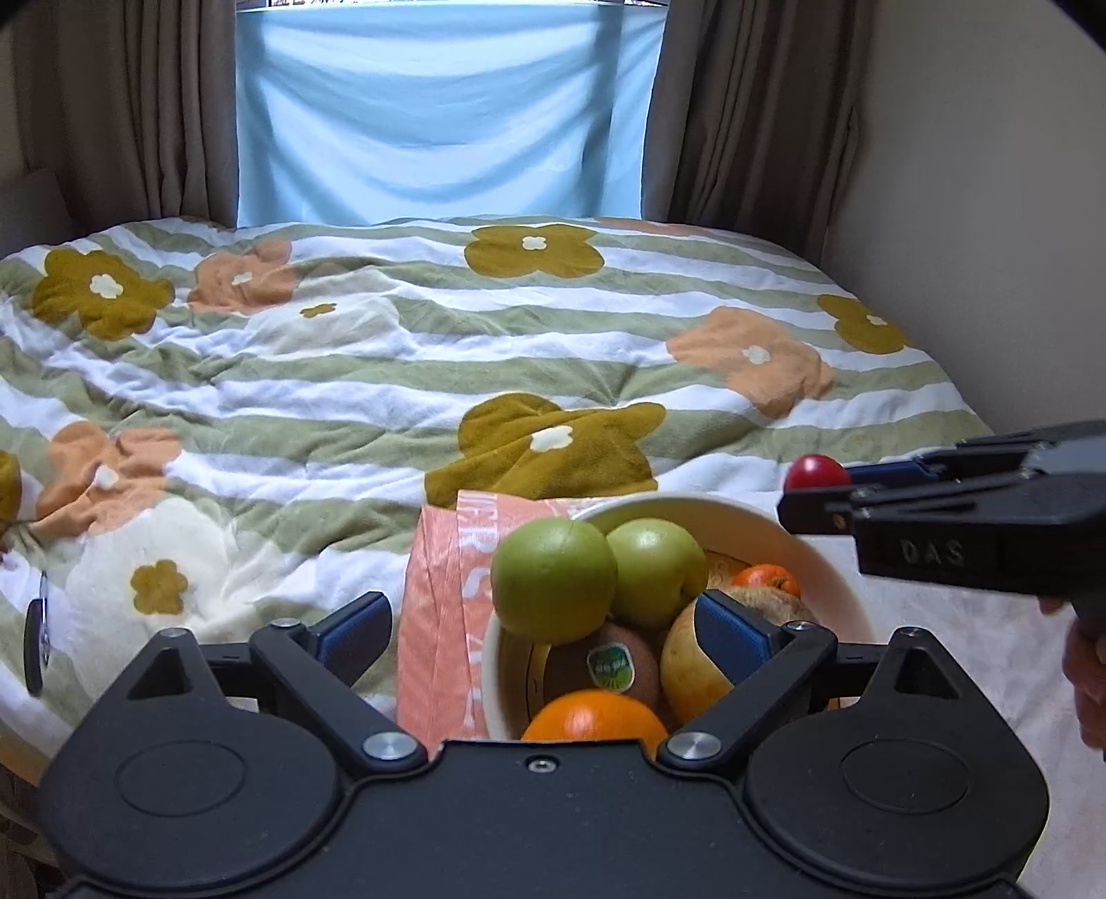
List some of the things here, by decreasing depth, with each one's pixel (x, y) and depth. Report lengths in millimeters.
brown curtain: [752, 122]; 1049 mm
blue cloth: [360, 115]; 1026 mm
white bowl: [734, 530]; 269 mm
pink plastic bag: [447, 606]; 246 mm
orange fruit: [775, 576]; 239 mm
green apple: [661, 568]; 219 mm
brown kiwi: [614, 657]; 199 mm
green apple: [554, 581]; 189 mm
yellow-brown round fruit: [691, 682]; 180 mm
orange fruit: [589, 714]; 152 mm

